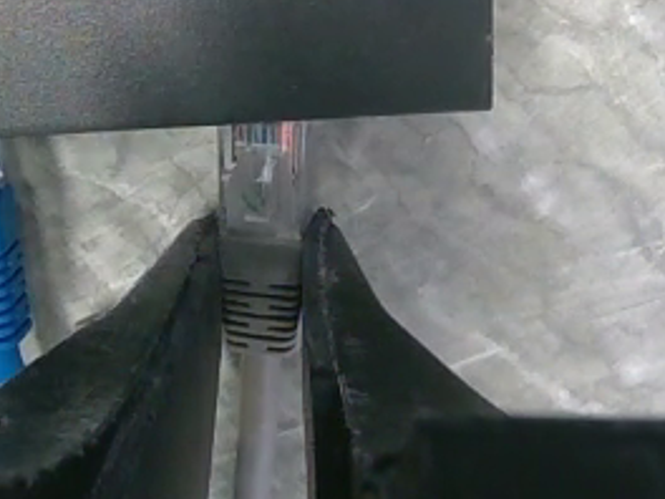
What's the distance from my viewpoint to point column 447, row 283, in metres? Format: JSON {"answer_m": 0.156}
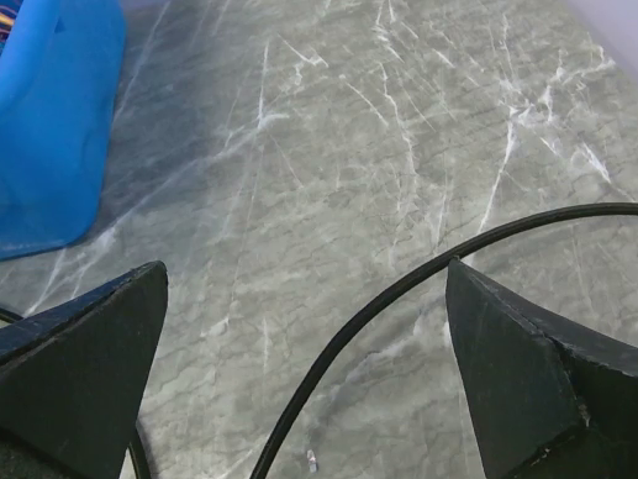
What's the distance from my viewpoint to point column 629, row 259, in metres? Format: JSON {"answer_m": 0.256}
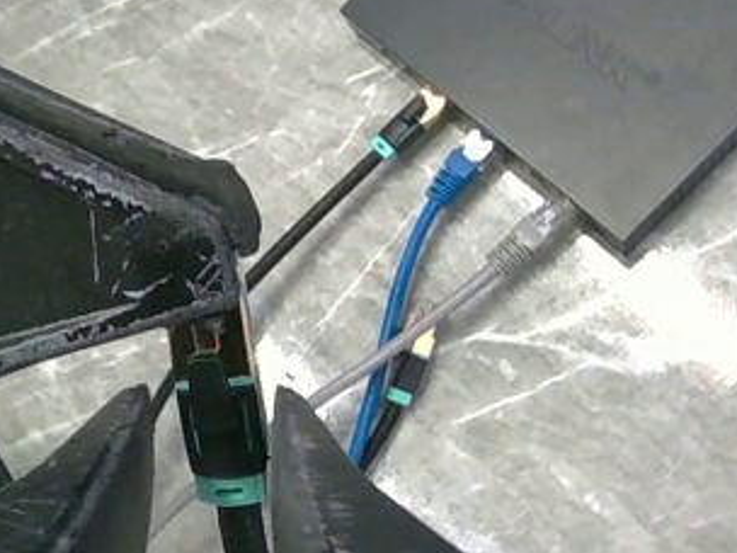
What's the distance from my viewpoint to point column 124, row 260, in metres? Format: JSON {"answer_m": 0.122}
